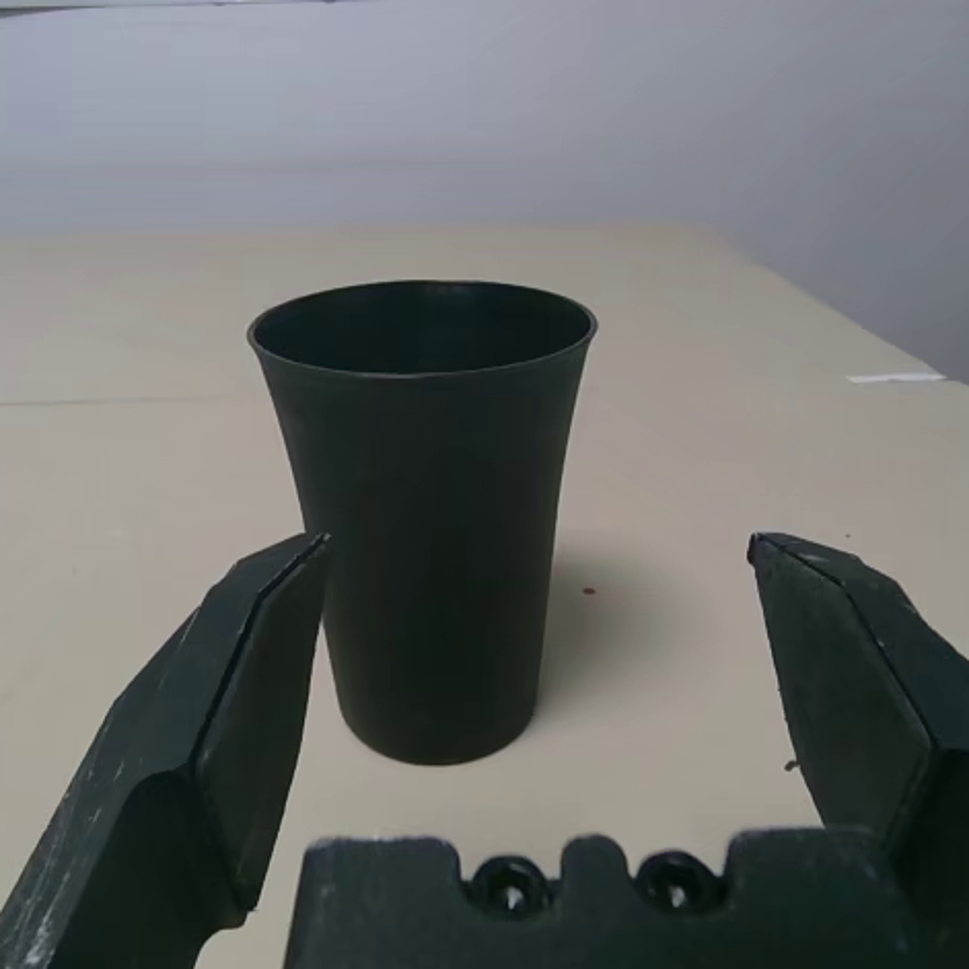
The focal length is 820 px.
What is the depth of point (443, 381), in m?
0.17
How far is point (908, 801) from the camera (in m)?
0.08
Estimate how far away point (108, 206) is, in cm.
121.8
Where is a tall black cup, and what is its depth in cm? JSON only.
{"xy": [422, 517], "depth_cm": 18.9}
